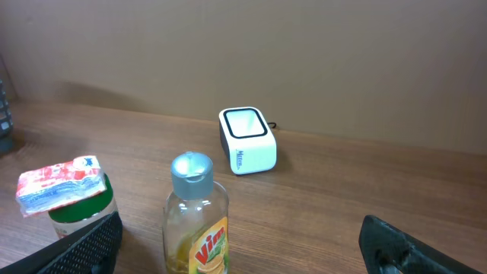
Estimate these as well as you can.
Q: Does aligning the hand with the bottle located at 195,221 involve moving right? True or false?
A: False
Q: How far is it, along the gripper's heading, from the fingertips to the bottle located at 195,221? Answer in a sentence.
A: Along the tool axis, the bottle located at 195,221 sits beyond the tool tip by 7.0 centimeters.
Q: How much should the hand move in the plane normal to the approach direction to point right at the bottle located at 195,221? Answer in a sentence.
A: The in-plane displacement from the gripper axis to the bottle located at 195,221 amounts to 3.5 centimeters to the left and 6.4 centimeters down.
